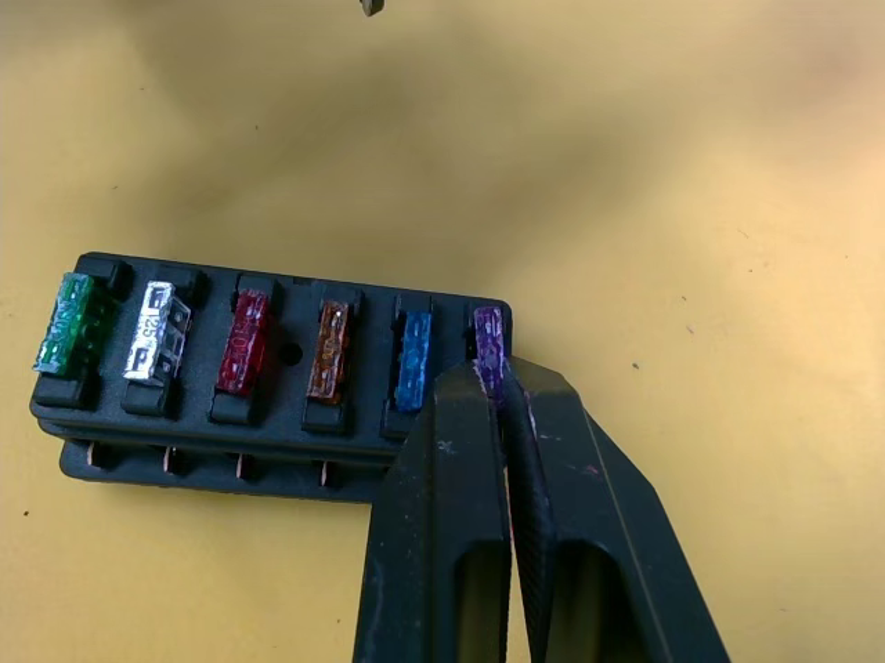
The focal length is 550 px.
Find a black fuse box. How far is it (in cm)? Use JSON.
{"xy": [271, 441], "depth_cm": 11.1}
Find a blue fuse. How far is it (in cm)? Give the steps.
Position in the image: (416, 334)
Opposite edges: (407, 410), (419, 313)
Size in the image = sqrt((419 - 407)**2 + (410 - 313)**2) = 98 px
True size ~ 2.1 cm
Distance from the camera = focal length * true size / size in the image = 550 * 2.1 / 98 = 11.8 cm
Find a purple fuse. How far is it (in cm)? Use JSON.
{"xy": [487, 318], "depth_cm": 11.1}
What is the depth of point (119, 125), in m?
0.160
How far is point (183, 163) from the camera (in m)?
0.157
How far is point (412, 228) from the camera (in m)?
0.158
